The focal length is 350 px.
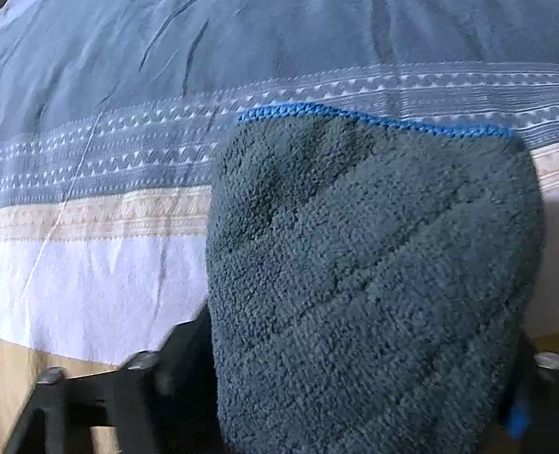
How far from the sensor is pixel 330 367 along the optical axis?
0.07 meters

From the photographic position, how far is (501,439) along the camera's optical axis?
0.243 feet

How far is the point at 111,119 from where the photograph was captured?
0.512 feet

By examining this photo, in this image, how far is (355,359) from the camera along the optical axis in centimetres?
7.1

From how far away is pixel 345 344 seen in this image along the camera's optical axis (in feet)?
0.24

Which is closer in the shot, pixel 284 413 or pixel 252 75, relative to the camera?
pixel 284 413

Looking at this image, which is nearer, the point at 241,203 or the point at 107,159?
the point at 241,203

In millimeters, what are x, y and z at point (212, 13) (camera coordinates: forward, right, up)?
(179, -45, 123)

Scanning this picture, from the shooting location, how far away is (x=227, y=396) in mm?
75

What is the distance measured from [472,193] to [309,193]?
0.04 metres

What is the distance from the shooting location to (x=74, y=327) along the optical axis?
0.12 m

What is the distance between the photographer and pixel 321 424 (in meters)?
0.07

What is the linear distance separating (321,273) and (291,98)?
8.4 cm

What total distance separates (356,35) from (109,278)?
150mm

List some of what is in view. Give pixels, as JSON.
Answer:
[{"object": "blue hem", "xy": [375, 119]}]

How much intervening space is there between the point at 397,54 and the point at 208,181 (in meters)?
0.10

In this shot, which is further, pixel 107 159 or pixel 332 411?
pixel 107 159

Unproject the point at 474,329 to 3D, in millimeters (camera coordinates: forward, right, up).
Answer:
(67, 42, -24)
